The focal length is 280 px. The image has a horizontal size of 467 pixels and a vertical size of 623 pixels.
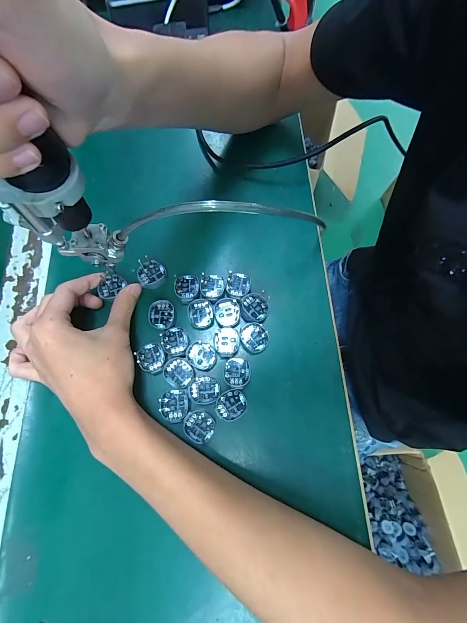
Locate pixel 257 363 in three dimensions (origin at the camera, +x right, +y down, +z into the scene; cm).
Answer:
(2.2, 5.0, 26.3)

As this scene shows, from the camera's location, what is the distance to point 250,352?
263 millimetres

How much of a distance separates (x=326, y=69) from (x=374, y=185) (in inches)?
43.65

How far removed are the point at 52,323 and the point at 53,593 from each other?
0.685ft

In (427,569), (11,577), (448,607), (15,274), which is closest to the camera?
(448,607)

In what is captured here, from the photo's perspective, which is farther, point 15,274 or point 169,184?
point 169,184

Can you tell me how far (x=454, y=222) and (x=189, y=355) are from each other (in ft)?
0.813

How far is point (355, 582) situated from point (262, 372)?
0.485ft

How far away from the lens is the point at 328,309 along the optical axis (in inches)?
11.03

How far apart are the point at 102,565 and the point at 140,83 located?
33.8cm

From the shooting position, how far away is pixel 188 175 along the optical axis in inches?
13.64

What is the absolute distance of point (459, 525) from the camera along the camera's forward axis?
57.4cm

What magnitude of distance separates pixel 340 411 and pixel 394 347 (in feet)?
0.427

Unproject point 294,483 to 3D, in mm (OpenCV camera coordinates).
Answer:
(52, 148, 238)

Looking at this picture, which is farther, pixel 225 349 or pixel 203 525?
pixel 225 349

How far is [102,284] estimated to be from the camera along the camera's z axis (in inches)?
10.87

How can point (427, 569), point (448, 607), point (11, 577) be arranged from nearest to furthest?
point (448, 607) → point (11, 577) → point (427, 569)

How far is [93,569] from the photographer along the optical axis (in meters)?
0.218

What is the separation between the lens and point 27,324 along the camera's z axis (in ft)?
0.809

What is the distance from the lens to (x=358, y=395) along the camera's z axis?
424mm

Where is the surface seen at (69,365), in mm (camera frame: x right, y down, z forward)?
(-125, 42, 207)

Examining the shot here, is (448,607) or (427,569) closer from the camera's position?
(448,607)

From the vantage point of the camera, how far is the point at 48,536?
220mm
